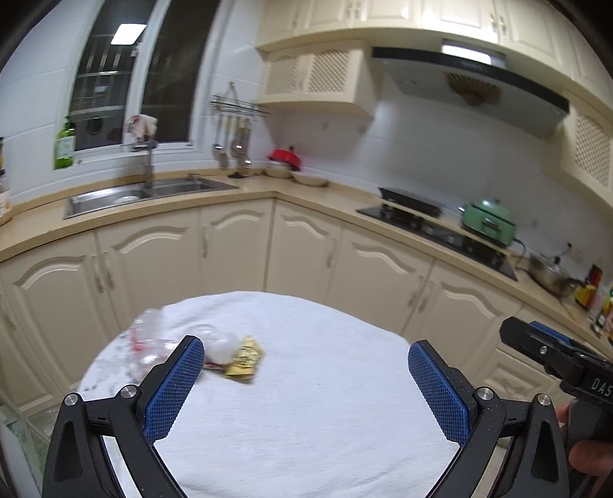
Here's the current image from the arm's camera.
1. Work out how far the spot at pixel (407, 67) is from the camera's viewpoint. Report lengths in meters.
0.91 m
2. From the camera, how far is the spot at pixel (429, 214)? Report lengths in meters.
1.06 m
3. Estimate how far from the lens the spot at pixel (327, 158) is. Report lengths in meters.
1.77 m
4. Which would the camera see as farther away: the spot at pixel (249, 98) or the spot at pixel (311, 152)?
The spot at pixel (311, 152)
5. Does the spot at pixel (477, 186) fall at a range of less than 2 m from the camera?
Yes
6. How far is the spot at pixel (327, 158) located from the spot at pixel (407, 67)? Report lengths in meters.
0.95 m
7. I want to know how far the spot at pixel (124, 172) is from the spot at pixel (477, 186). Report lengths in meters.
1.97 m
